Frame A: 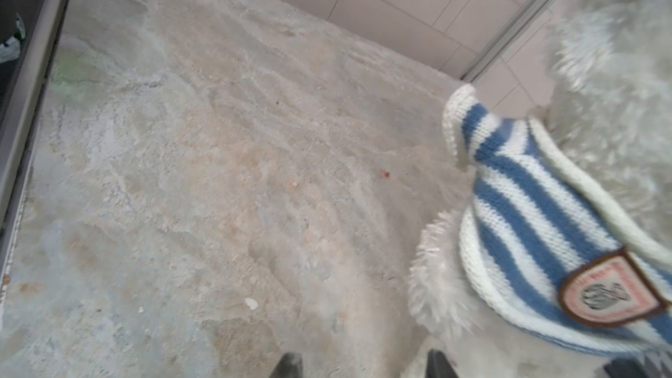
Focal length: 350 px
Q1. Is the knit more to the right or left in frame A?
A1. right

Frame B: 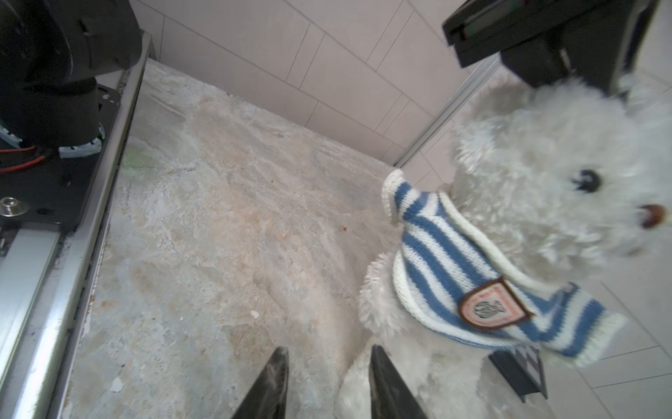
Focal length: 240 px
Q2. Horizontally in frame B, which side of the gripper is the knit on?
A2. right

